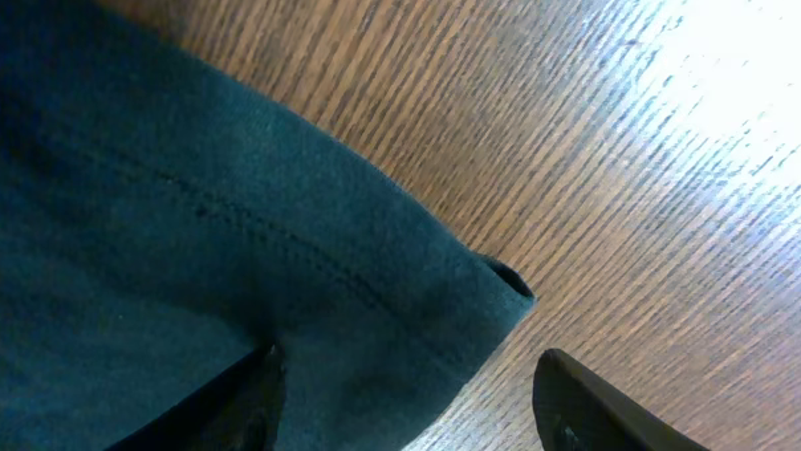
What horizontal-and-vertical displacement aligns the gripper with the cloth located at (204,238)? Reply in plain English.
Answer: Needs 41 millimetres to the left and 30 millimetres up to point at the cloth located at (204,238).
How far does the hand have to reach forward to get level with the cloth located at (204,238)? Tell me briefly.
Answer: 5 millimetres.
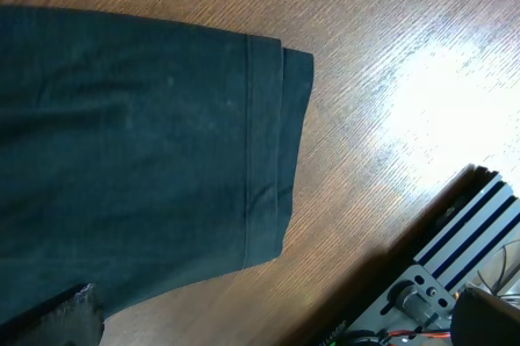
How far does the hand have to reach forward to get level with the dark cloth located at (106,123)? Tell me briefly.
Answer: 175 millimetres.
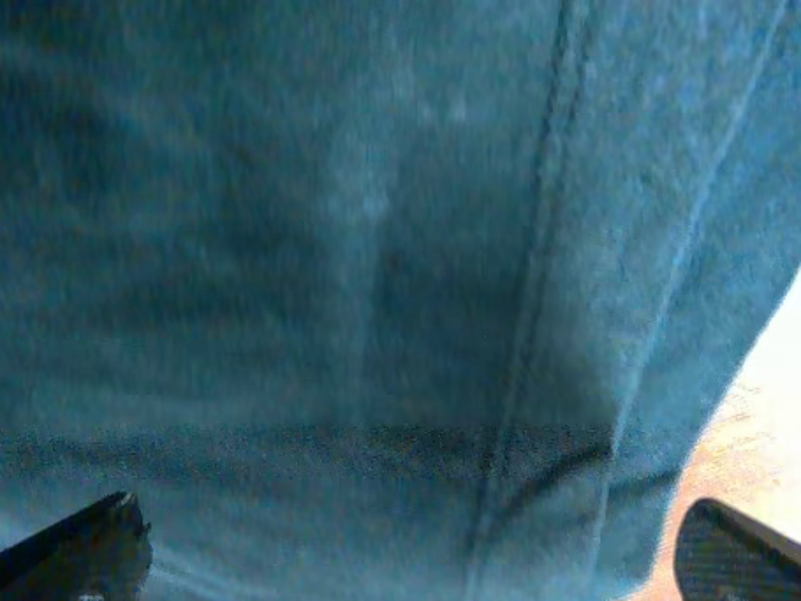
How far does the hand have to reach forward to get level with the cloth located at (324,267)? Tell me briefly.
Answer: 24 millimetres.
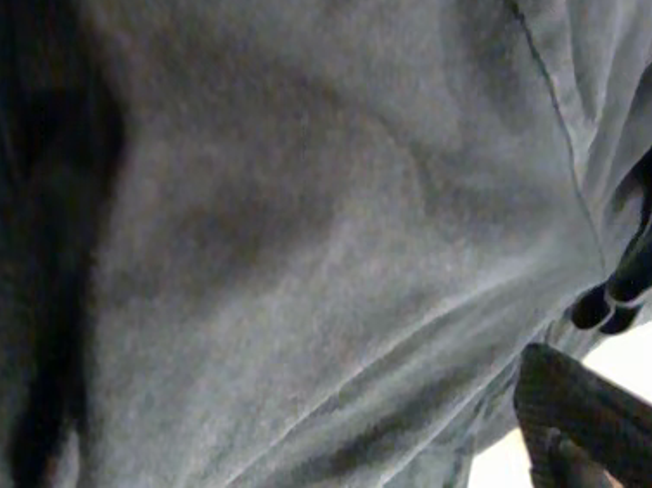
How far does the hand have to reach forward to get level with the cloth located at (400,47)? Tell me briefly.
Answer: 34 millimetres.
